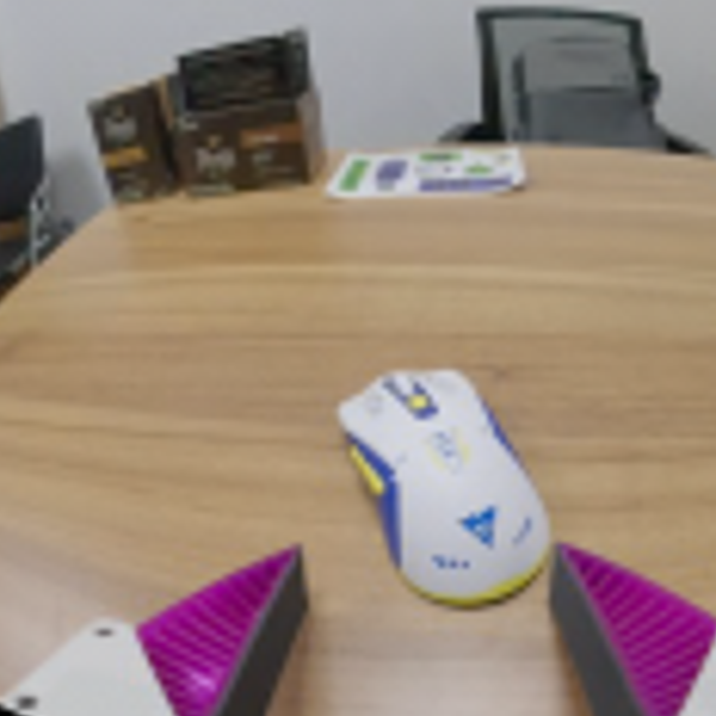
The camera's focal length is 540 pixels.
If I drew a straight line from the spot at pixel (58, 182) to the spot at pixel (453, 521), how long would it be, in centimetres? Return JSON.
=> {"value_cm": 246.3}
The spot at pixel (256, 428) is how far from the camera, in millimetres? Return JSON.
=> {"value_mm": 281}
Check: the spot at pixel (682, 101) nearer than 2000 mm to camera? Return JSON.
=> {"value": true}
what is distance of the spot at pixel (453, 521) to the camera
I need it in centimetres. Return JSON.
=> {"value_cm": 19.0}
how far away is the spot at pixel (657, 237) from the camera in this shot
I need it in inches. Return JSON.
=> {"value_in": 15.1}
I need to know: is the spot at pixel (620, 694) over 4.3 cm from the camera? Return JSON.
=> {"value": true}
